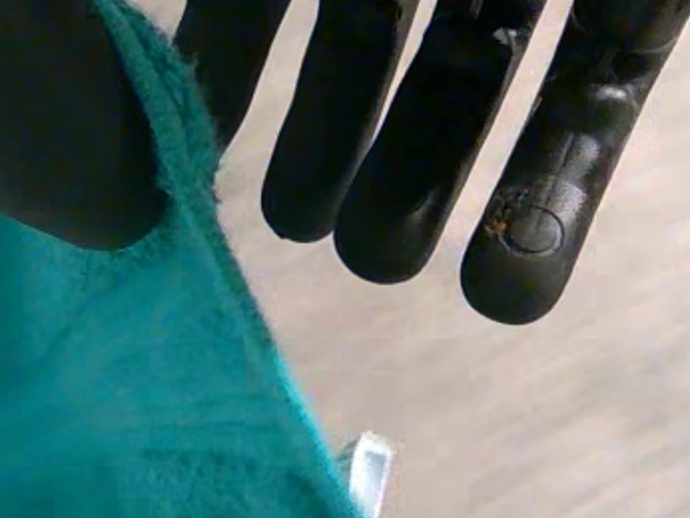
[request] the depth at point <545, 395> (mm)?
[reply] 616 millimetres
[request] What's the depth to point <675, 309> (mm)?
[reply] 640 millimetres
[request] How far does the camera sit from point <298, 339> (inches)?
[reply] 23.6 inches
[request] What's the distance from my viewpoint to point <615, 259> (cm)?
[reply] 63.8 centimetres
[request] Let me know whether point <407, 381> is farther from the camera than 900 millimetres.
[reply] No
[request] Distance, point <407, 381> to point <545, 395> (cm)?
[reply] 10.7 centimetres
